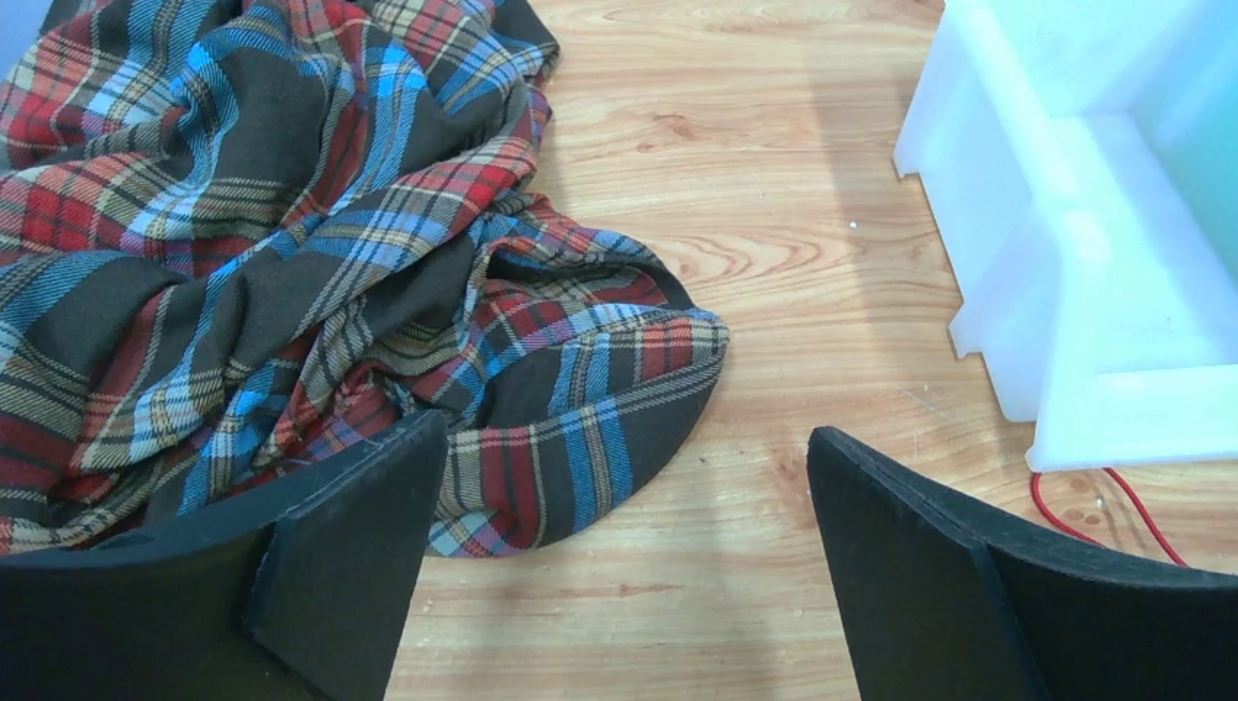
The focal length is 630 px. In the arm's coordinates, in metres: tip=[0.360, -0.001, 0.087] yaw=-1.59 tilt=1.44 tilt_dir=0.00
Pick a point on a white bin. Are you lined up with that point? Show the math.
White bin: pixel (1029, 130)
Spot straight below the gripper: (651, 529)
Offset right in the image ≈ 0.115 m
Offset up in the image ≈ 0.088 m
Image right, in the arm's axes = (cos(yaw), sin(yaw)) = (cos(-1.59), sin(-1.59)) = (-0.019, -1.000)
Image up, in the arm's axes = (-sin(yaw), cos(yaw)) = (1.000, -0.019)
Move = offset right × image right + offset up × image up = 0.115 × (-0.019, -1.000) + 0.088 × (1.000, -0.019) = (0.086, -0.117) m
New position = tip + move = (0.360, -0.001) + (0.086, -0.117) = (0.446, -0.118) m
Distance to move = √(0.086² + (-0.117)²) = 0.145 m
Lined up (within 0.02 m)? 0.145 ≥ 0.02, so no
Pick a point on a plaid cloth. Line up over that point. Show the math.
Plaid cloth: pixel (294, 273)
Spot straight below the gripper: (651, 529)
Offset right in the image ≈ -0.099 m
Offset up in the image ≈ 0.052 m
Image right, in the arm's axes = (cos(yaw), sin(yaw)) = (cos(-1.59), sin(-1.59)) = (-0.019, -1.000)
Image up, in the arm's axes = (-sin(yaw), cos(yaw)) = (1.000, -0.019)
Move = offset right × image right + offset up × image up = -0.099 × (-0.019, -1.000) + 0.052 × (1.000, -0.019) = (0.054, 0.098) m
New position = tip + move = (0.360, -0.001) + (0.054, 0.098) = (0.414, 0.097) m
Distance to move = √(0.054² + 0.098²) = 0.112 m
Already lined up (within 0.02 m)? 0.112 ≥ 0.02, so no
